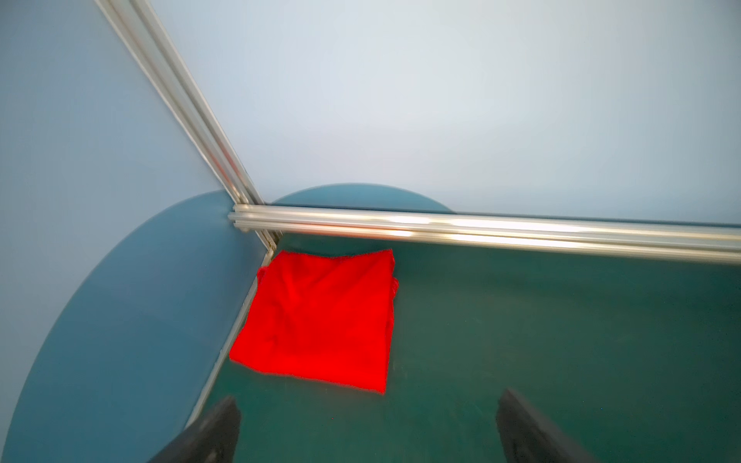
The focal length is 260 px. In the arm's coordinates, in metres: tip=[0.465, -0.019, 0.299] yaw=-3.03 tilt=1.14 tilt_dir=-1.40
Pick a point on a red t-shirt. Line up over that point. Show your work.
Red t-shirt: at (320, 320)
Spot straight below the gripper: (394, 437)
Offset right in the image ≈ -0.100 m
Offset up in the image ≈ 0.136 m
Image right, in the arm's axes = (cos(yaw), sin(yaw)) = (cos(-3.03), sin(-3.03)) = (-0.994, -0.111)
Image up, in the arm's axes = (-sin(yaw), cos(yaw)) = (0.111, -0.994)
Move = offset right × image right + offset up × image up = -0.100 × (-0.994, -0.111) + 0.136 × (0.111, -0.994) = (0.114, -0.124) m
Target = tip + move = (0.465, -0.019) + (0.114, -0.124) = (0.579, -0.143) m
Distance to move = √(0.114² + (-0.124)²) = 0.168 m
Lined up before moving (within 0.02 m)? 0.168 ≥ 0.02, so no
